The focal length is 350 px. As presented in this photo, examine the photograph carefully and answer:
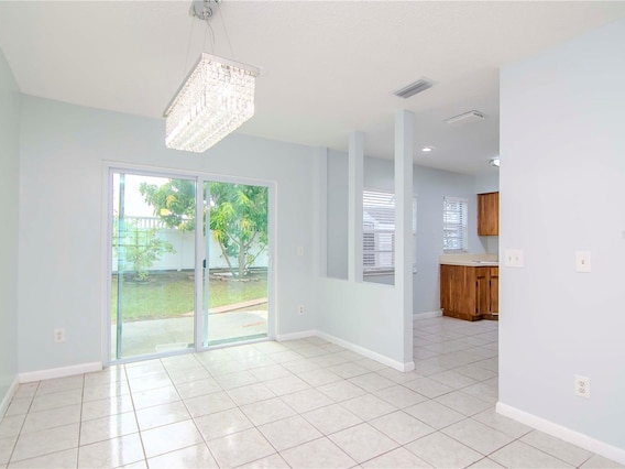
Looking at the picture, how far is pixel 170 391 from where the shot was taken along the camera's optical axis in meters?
2.95

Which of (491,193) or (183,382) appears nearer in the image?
(183,382)

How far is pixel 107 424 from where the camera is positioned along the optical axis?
2.41m

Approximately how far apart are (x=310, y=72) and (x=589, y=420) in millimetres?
2945

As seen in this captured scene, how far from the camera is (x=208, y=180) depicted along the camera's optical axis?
13.3 feet

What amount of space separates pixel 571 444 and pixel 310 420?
1.64m

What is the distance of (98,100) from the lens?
324cm

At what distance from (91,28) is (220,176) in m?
2.10

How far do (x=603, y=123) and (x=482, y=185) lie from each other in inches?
186

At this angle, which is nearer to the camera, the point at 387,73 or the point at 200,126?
the point at 200,126

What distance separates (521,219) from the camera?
2495 millimetres

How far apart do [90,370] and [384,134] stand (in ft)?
13.2

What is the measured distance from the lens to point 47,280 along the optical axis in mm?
3211

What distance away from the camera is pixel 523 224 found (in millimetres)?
2481

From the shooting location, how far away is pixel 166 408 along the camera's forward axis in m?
2.64

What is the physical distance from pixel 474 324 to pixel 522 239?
11.5 ft

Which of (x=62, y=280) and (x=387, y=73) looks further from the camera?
(x=62, y=280)

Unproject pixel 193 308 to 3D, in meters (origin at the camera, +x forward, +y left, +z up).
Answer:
(4.00, 1.36, -0.84)

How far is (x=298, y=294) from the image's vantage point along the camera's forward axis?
15.3 ft

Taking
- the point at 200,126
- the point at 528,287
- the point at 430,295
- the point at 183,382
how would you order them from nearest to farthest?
1. the point at 200,126
2. the point at 528,287
3. the point at 183,382
4. the point at 430,295

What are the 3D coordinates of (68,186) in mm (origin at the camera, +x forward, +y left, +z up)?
(3308, 2302, 452)

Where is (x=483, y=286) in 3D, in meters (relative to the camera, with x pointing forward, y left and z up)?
(5.78, -2.79, -0.85)

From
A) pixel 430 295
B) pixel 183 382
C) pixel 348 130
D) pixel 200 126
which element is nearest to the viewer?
pixel 200 126
